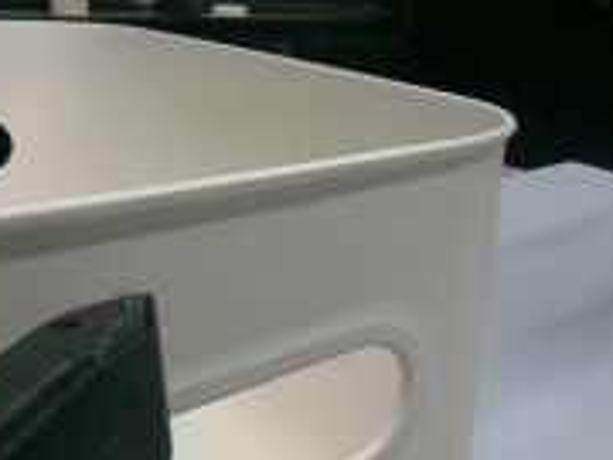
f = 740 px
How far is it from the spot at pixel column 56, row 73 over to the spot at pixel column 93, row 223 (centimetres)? That's roughly 26.9 cm.
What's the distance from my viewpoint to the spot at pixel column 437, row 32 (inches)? Somewhere near 65.7 in.
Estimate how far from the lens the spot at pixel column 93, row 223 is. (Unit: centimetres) The spot at pixel column 93, row 223 sits about 10.7 cm away.
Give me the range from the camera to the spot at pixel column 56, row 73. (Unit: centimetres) Roughly 35.5 cm.
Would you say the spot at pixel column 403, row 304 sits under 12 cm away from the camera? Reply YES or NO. NO.
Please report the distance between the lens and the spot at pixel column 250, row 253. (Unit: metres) I'd say 0.124 m.
